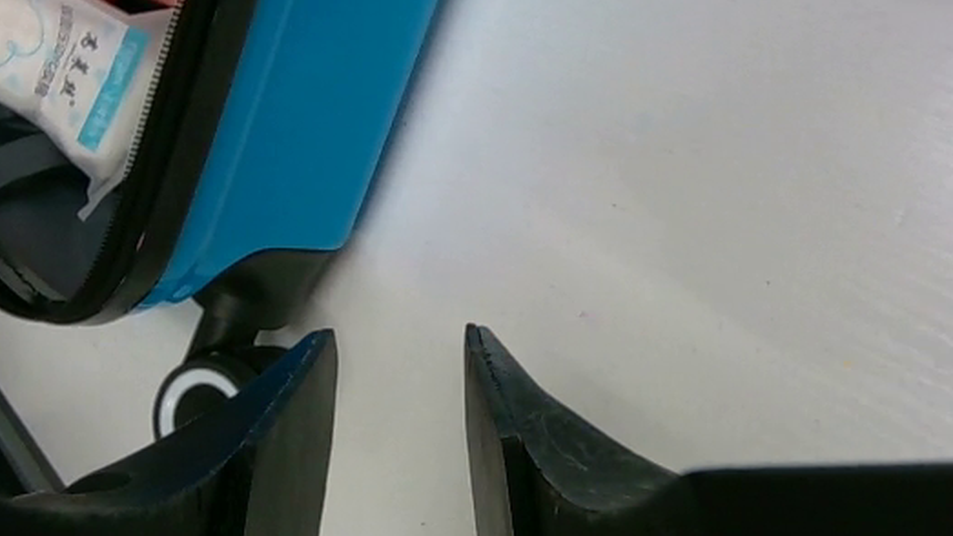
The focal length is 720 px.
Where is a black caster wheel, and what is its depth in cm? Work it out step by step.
Position in the image: (215, 376)
Edges: (153, 411), (273, 346)
Size in the image = √((273 - 153)² + (411 - 346)²) = 136 px
True size ≈ 5.5 cm
Depth = focal length · true size / size in the image = 720 · 5.5 / 136 = 29.1 cm
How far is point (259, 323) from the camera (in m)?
0.298
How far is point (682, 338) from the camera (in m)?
0.226
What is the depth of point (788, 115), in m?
0.212
